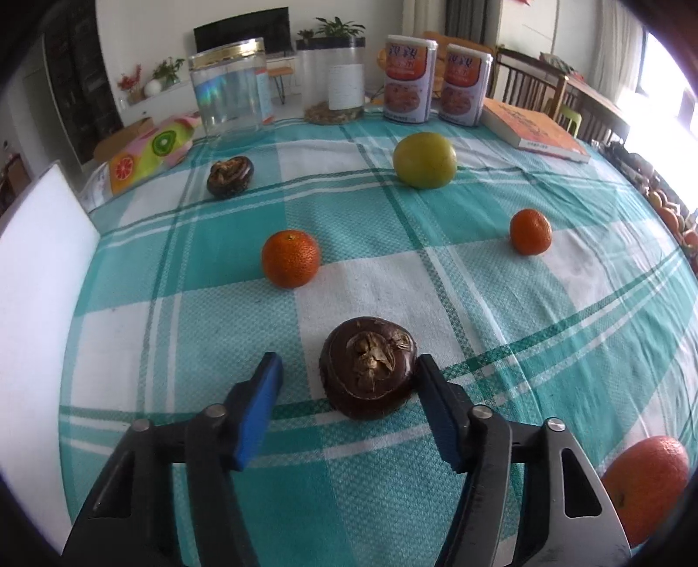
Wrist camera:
Counting pixel rows from the top of the image, which of the dark brown fruit near (367,359) or the yellow-green round fruit near (425,162) has the higher row index? -> the dark brown fruit
For an observer way out past the yellow-green round fruit near (425,162) and the dark brown fruit near (367,359), facing the camera, which would be the background object, the dark brown fruit near (367,359) or the yellow-green round fruit near (425,162)? -> the dark brown fruit
